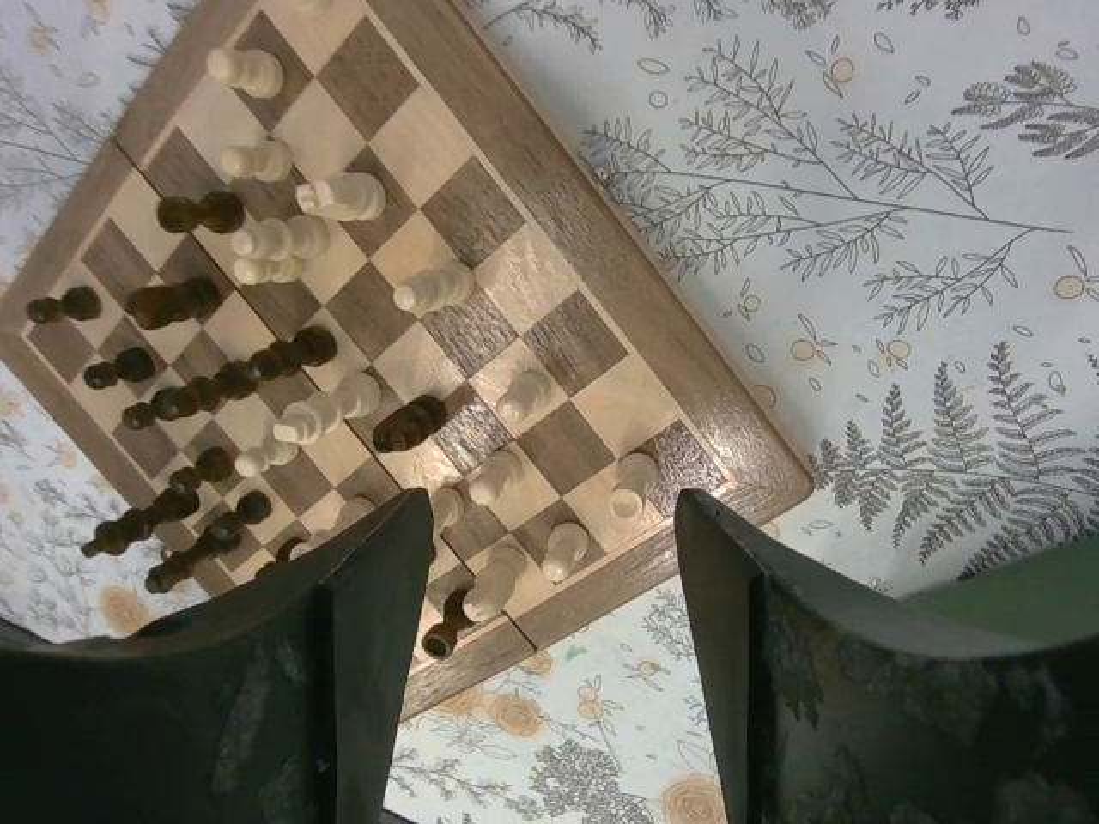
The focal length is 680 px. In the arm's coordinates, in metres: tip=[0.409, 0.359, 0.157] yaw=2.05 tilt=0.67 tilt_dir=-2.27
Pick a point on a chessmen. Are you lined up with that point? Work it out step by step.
Chessmen: pixel (78, 304)
Spot straight below the gripper: (638, 394)
Gap right in the picture ≈ -0.253 m
Gap up in the picture ≈ 0.032 m
Picture right, in the arm's axes = (cos(yaw), sin(yaw)) = (cos(2.05), sin(2.05)) = (-0.461, 0.887)
Picture up, in the arm's axes = (-sin(yaw), cos(yaw)) = (-0.887, -0.461)
Move = gap right * picture right + gap up * picture up = -0.253 * (-0.461, 0.887) + 0.032 * (-0.887, -0.461) = (0.088, -0.239) m
New position = tip + move = (0.409, 0.359) + (0.088, -0.239) = (0.497, 0.120) m
Length of the move = sqrt(0.088^2 + (-0.239)^2) = 0.255 m
Lined up (within 0.02 m)? 0.255 >= 0.02, so no
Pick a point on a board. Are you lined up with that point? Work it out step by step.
Board: pixel (395, 93)
Spot straight below the gripper: (638, 394)
Gap right in the picture ≈ -0.090 m
Gap up in the picture ≈ 0.110 m
Picture right, in the arm's axes = (cos(yaw), sin(yaw)) = (cos(2.05), sin(2.05)) = (-0.461, 0.887)
Picture up, in the arm's axes = (-sin(yaw), cos(yaw)) = (-0.887, -0.461)
Move = gap right * picture right + gap up * picture up = -0.090 * (-0.461, 0.887) + 0.110 * (-0.887, -0.461) = (-0.056, -0.131) m
New position = tip + move = (0.409, 0.359) + (-0.056, -0.131) = (0.353, 0.228) m
Length of the move = sqrt((-0.056)^2 + (-0.131)^2) = 0.142 m
Lined up (within 0.02 m)? 0.142 >= 0.02, so no
